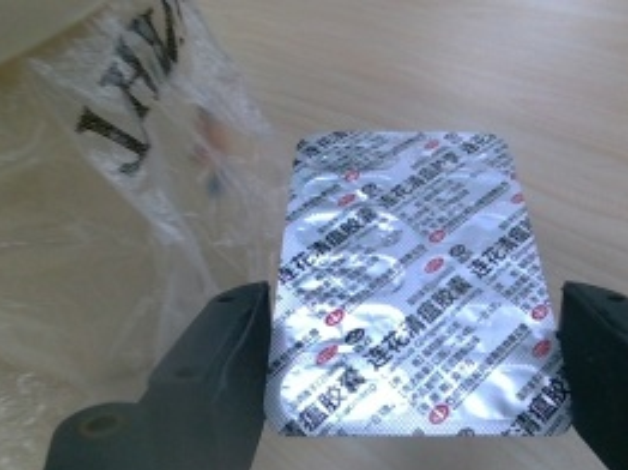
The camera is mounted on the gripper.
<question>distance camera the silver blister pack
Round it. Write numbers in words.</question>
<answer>Nine centimetres.</answer>
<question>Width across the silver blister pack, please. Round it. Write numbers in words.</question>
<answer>Five centimetres.</answer>
